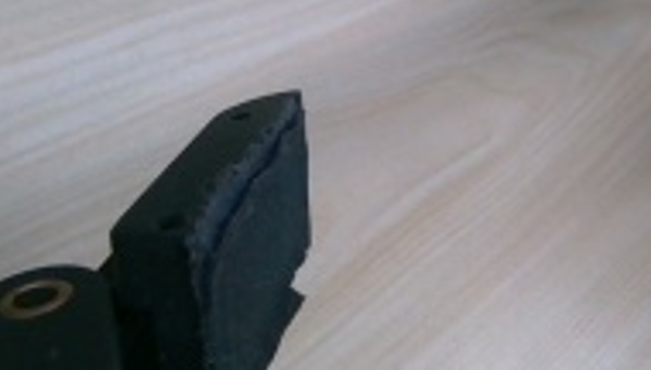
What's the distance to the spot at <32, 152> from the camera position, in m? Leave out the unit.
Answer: 0.211
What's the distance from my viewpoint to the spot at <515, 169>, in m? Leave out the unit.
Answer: 0.265
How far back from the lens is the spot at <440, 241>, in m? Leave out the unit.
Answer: 0.245
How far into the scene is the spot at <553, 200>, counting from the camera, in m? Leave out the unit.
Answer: 0.267
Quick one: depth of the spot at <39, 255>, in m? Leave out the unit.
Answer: 0.204
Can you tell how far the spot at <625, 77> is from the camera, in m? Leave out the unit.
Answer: 0.301
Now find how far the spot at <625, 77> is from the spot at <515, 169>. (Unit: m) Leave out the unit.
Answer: 0.080
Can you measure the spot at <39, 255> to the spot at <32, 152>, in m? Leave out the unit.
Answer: 0.027
